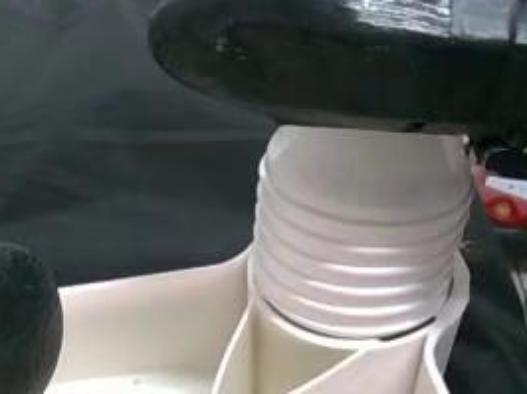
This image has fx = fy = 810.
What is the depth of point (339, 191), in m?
0.17
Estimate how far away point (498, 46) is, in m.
0.12
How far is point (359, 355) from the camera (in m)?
0.19
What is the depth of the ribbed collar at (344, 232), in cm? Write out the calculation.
Real span ≈ 4.9 cm
Edge pixels: (255, 226), (462, 242)
Apparent span = sqrt((462 - 255)^2 + (242 - 226)^2) = 208 px
Depth = focal length * real span / apparent span = 810 * 4.9 / 208 = 19.1 cm
